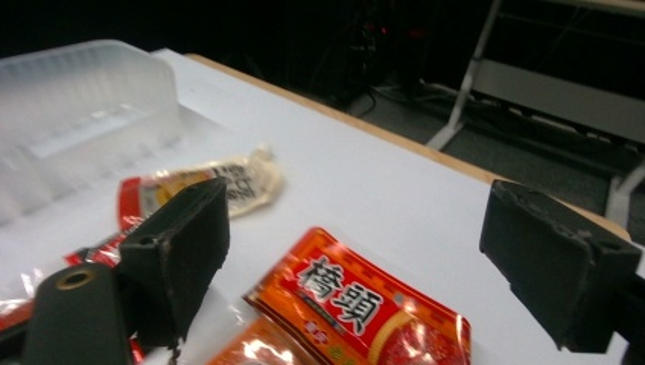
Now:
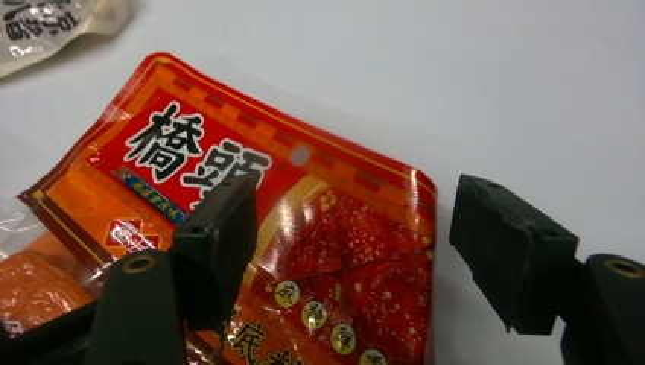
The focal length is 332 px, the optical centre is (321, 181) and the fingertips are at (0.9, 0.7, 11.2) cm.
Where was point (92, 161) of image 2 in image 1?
[281, 283]
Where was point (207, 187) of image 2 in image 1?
[347, 308]
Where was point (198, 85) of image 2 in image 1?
[338, 249]
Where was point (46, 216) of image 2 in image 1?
[266, 311]
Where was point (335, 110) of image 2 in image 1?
[405, 270]
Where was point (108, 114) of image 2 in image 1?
[286, 257]
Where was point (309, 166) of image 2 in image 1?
[404, 305]
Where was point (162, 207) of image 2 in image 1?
[324, 316]
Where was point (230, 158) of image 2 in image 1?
[358, 294]
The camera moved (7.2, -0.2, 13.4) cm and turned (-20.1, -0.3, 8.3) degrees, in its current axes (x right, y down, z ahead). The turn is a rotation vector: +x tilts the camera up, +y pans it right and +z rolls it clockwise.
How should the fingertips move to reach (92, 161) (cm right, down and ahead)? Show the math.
Same point in image 1: (281, 283)
Lens distortion: small
Without the rotation = (281, 283) rotated by (20.1, 0.3, -8.3) degrees = (291, 168)
Shift in x = 291 - 92 = 199 px
Pixels from centre = 291 - 321 = -30 px
Depth = (focal length * move right - pixels from centre * move ahead) / shift = (332 * 7.2 - (-30) * 13.4) / 199 = (2390.4 - (-402)) / 199 = 2792.4 / 199 = 14.0 cm
Right of the camera ≈ -9.8 cm
Down from the camera ≈ -0.9 cm
Offset = (right, down, depth) - fingertips = (-9.8, -0.9, 14.0) - (0.9, 0.7, 11.2) = (-10.7, -1.6, 2.8) cm
Would the fingertips close on that exact spot? no
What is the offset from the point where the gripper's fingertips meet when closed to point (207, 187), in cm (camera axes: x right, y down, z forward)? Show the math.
Same point in image 1: (347, 308)
Lens distortion: small
Without the rotation = (347, 308) rotated by (20.1, 0.3, -8.3) degrees = (356, 181)
Shift in x = 356 - 207 = 149 px
Pixels from centre = 356 - 321 = 35 px
Depth = (focal length * move right - pixels from centre * move ahead) / shift = (332 * 7.2 - 35 * 13.4) / 149 = (2390.4 - 469) / 149 = 1921.4 / 149 = 12.9 cm
Right of the camera = (x - centre x) * depth / focal length = (207 - 321) * 12.9 / 332 = -4.4 cm
Down from the camera = (y - centre y) * depth / focal length = (187 - 181) * 12.9 / 332 = 0.2 cm
Offset = (right, down, depth) - fingertips = (-4.4, 0.2, 12.9) - (0.9, 0.7, 11.2) = (-5.3, -0.5, 1.7) cm
Would the fingertips close on that exact spot? no
